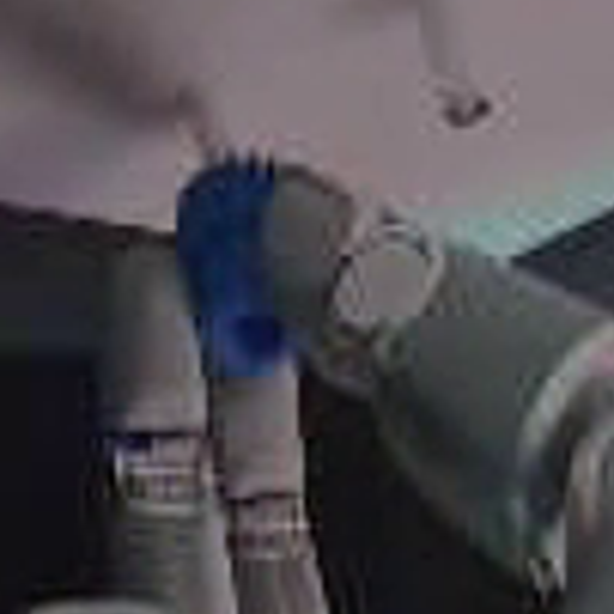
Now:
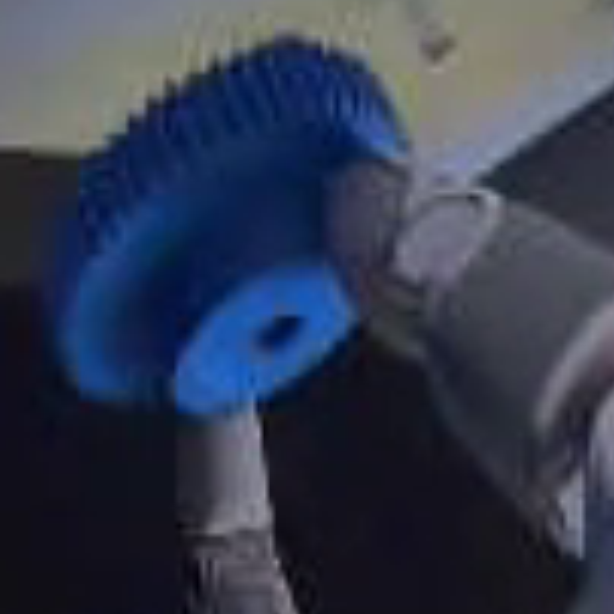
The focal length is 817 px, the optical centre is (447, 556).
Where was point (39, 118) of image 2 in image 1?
out of view
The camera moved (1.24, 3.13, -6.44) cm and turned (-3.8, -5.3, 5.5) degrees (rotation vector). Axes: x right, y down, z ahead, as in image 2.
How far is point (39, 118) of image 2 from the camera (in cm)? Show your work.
Same point in image 1: out of view, so can't triangulate
Depth by eye ≈ 15.9 cm
